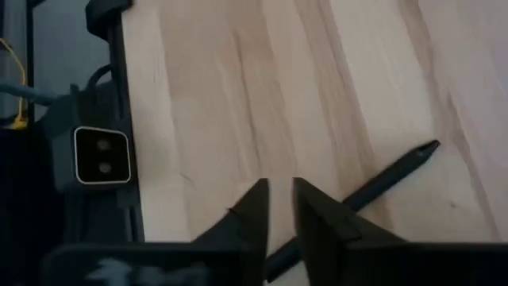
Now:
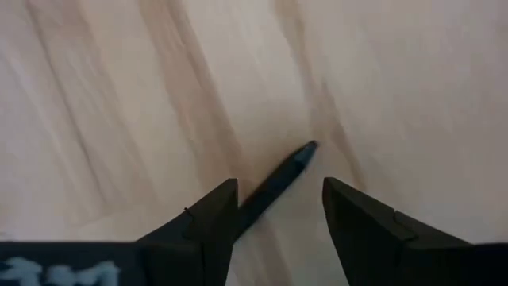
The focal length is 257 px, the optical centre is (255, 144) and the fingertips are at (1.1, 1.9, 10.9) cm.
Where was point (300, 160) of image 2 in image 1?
[421, 155]
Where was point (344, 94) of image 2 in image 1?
[467, 106]
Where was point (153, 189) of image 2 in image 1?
[297, 164]
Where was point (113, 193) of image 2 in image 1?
[267, 163]
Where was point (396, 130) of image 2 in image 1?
out of view
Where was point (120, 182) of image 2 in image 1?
[274, 156]
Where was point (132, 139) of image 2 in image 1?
[288, 127]
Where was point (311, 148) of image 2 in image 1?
[432, 147]
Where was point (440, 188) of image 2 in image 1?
out of view
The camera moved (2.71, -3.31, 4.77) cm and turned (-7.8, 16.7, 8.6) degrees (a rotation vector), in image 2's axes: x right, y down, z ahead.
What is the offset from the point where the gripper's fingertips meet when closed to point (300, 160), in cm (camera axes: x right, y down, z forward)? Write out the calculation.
Same point in image 1: (421, 155)
Lens distortion: small
Corrected for the turn = (421, 155) rotated by (7.8, -16.7, -8.6) degrees = (328, 104)
Shift in y = 104 − 160 = -56 px
Pixels from centre = 104 − 144 = -40 px
Depth = (focal length × move down − pixels from centre × move ahead) / shift = (257 × (-3.31) − (-40) × 4.77) / (-56) = (-850.67 − (-190.8)) / (-56) = -659.87 / (-56) = 11.8 cm
Right of the camera = (x − centre x) × depth / focal length = (300 − 255) × 11.8 / 257 = 2.1 cm
Down from the camera = (y − centre y) × depth / focal length = (160 − 144) × 11.8 / 257 = 0.7 cm
From the fingertips = (right, down, depth) − fingertips = (2.1, 0.7, 11.8) − (1.1, 1.9, 10.9) = (1.0, -1.2, 0.9) cm
Between the fingers? maybe
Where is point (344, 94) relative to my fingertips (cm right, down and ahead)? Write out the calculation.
Same point in image 1: (467, 106)
Lens distortion: small
Corrected for the turn = (467, 106) rotated by (7.8, -16.7, -8.6) degrees = (359, 56)
Shift in y = 56 − 94 = -38 px
Pixels from centre = 56 − 144 = -88 px
Depth = (focal length × move down − pixels from centre × move ahead) / shift = (257 × (-3.31) − (-88) × 4.77) / (-38) = (-850.67 − (-419.76)) / (-38) = -430.91 / (-38) = 11.3 cm
Right of the camera = (x − centre x) × depth / focal length = (344 − 255) × 11.3 / 257 = 3.9 cm
Down from the camera = (y − centre y) × depth / focal length = (94 − 144) × 11.3 / 257 = -2.2 cm
From the fingertips = (right, down, depth) − fingertips = (3.9, -2.2, 11.3) − (1.1, 1.9, 10.9) = (2.8, -4.1, 0.4) cm
Between the fingers? no
